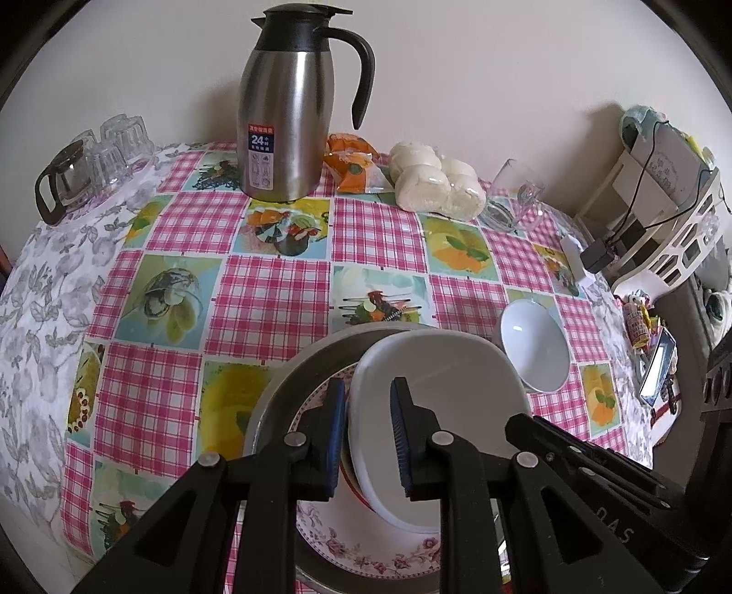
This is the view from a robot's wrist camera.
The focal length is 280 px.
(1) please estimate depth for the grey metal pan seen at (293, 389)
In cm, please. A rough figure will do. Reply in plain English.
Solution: Along the camera's viewing axis, the grey metal pan seen at (293, 389) is 19 centimetres out.
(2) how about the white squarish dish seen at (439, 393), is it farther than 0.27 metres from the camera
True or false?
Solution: False.
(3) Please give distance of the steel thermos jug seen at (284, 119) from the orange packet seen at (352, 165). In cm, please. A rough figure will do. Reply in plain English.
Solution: The straight-line distance between the steel thermos jug seen at (284, 119) and the orange packet seen at (352, 165) is 13 centimetres.
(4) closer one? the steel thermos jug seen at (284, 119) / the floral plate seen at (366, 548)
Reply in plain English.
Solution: The nearer to the camera, of the steel thermos jug seen at (284, 119) and the floral plate seen at (366, 548), is the floral plate.
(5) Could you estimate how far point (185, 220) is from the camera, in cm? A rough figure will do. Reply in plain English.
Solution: The depth of point (185, 220) is 30 centimetres.
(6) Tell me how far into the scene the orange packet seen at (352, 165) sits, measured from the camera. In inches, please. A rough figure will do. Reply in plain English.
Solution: Seen from the camera, the orange packet seen at (352, 165) lies at a depth of 14 inches.
